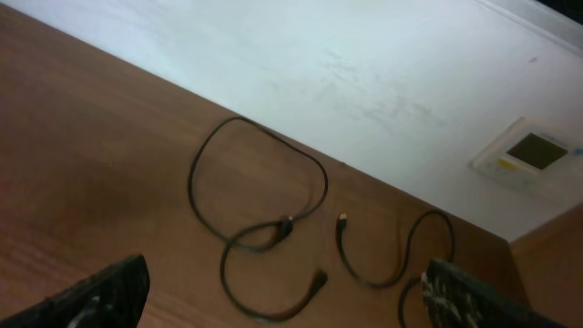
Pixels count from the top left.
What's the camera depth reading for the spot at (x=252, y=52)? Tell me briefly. I'd estimate 55.5 cm.
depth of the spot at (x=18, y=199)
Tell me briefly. It's about 37.5 cm away.
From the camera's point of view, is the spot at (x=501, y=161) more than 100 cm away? no
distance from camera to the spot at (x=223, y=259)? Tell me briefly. I'd estimate 41.8 cm.
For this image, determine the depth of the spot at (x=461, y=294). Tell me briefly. The spot at (x=461, y=294) sits about 7.4 cm away.
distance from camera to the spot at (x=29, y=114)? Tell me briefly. Depth: 46.3 cm.
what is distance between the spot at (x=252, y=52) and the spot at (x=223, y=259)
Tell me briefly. Roughly 37.2 cm in a straight line.
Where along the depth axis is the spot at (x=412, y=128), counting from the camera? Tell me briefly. 57.8 cm, roughly.
